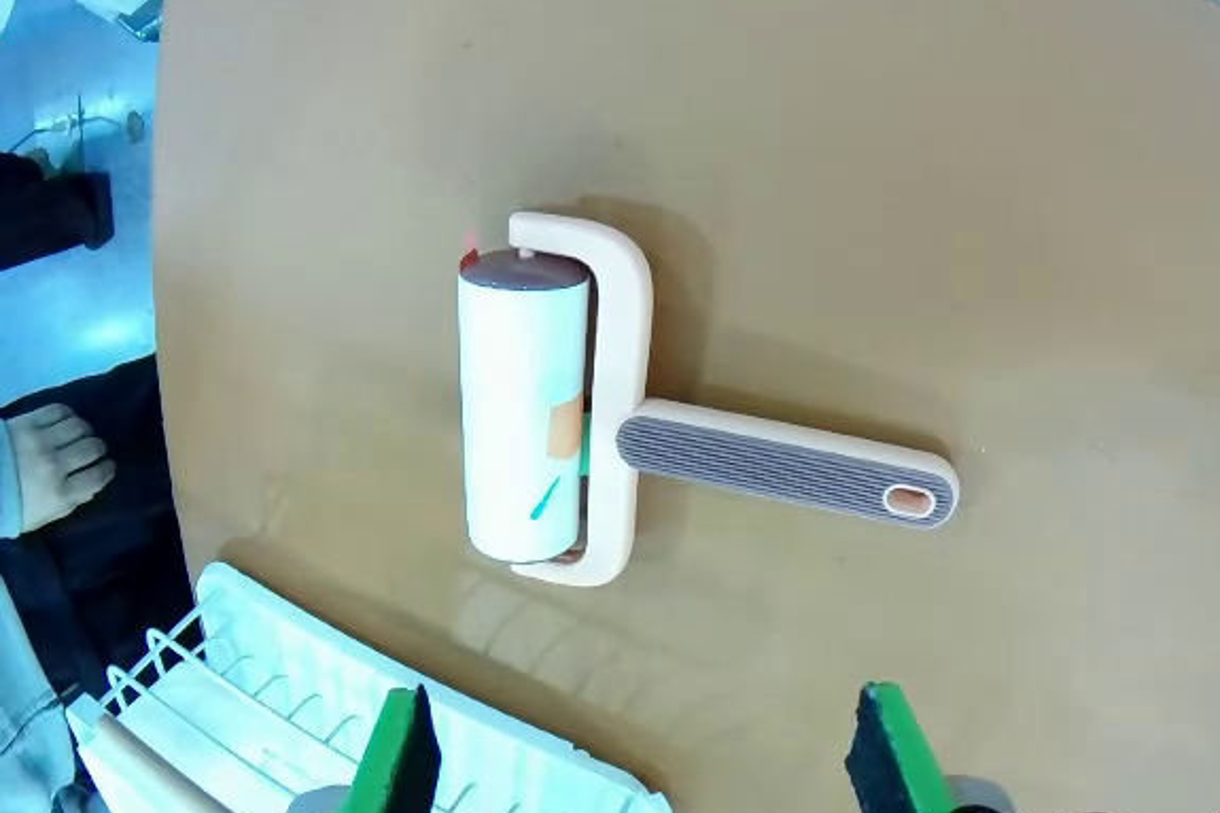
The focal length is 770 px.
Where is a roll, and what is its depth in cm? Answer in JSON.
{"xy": [520, 300], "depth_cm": 21.1}
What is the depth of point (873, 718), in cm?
12.9
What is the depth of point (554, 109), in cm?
22.6
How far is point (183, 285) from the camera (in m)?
0.302
